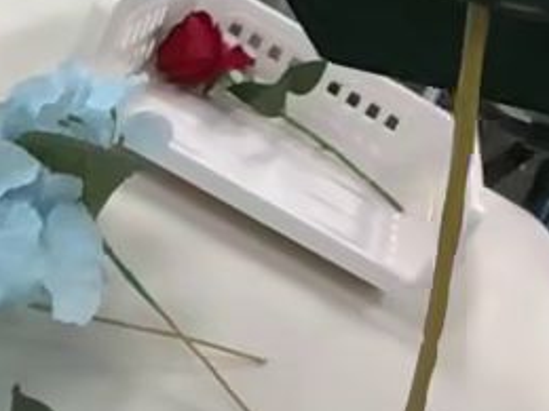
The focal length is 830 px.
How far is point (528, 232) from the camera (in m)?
1.09
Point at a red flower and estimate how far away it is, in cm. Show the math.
Position in the image: (197, 49)
Endpoints: (172, 30), (218, 76)
Size in the image = √((218 − 172)² + (76 − 30)²) = 65 px
Actual size ≈ 6.5 cm
Distance = focal length × actual size ÷ size in the image = 830 × 6.5 ÷ 65 = 83.0 cm
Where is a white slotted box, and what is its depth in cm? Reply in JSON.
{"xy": [275, 175], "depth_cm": 81.6}
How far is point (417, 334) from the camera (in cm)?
72.7
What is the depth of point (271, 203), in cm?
69.3
